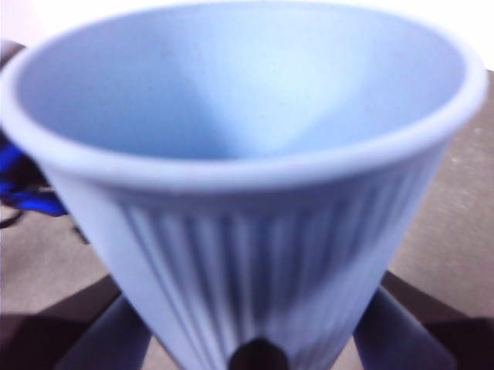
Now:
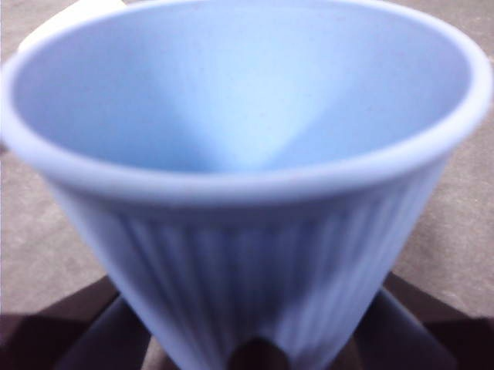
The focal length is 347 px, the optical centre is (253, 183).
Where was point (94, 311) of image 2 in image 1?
on the gripper
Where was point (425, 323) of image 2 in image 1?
on the gripper
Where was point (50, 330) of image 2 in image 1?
on the gripper
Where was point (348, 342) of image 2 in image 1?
on the gripper
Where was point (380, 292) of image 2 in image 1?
on the gripper
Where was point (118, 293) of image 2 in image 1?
on the gripper
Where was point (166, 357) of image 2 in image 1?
on the gripper
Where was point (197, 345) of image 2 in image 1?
on the gripper
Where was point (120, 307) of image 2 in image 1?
on the gripper
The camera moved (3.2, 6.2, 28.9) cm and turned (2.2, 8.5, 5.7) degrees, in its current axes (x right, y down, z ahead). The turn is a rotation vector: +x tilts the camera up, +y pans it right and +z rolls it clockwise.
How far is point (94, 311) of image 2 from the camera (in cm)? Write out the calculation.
In image 1: it moves with the camera, so can't triangulate
Depth ≈ 7.3 cm
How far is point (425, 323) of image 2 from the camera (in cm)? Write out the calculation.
In image 1: it moves with the camera, so can't triangulate
Depth ≈ 6.6 cm
